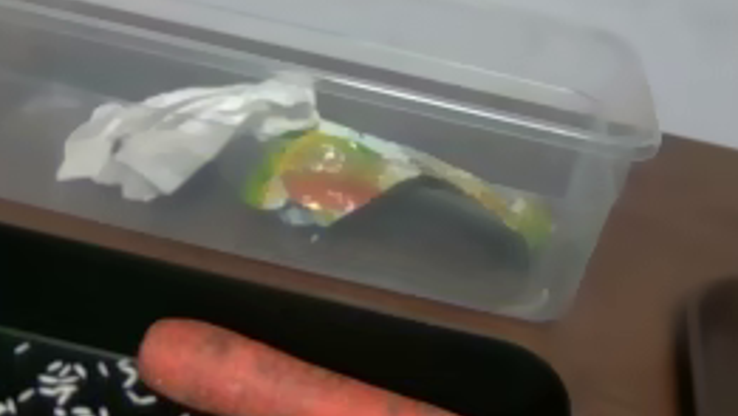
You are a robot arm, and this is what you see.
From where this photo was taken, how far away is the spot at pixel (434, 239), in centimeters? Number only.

39.8

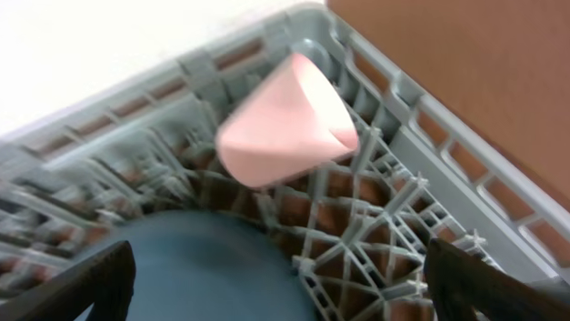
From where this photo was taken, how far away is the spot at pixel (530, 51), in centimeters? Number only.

26.1

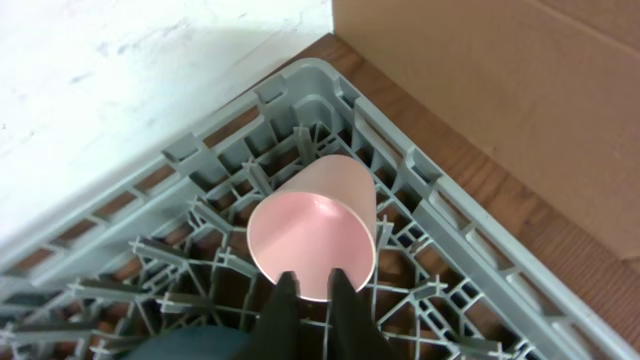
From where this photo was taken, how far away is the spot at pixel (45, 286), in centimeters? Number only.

28.8

